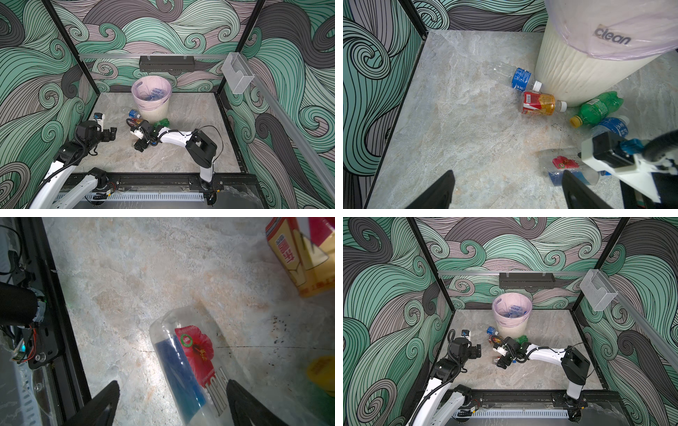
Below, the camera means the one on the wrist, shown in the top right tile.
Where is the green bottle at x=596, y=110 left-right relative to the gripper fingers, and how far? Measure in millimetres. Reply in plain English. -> I'd say 250 mm right.
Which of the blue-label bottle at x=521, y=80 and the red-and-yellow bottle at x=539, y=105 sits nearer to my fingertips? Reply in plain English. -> Go with the red-and-yellow bottle.
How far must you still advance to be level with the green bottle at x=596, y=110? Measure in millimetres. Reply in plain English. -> Still 223 mm.
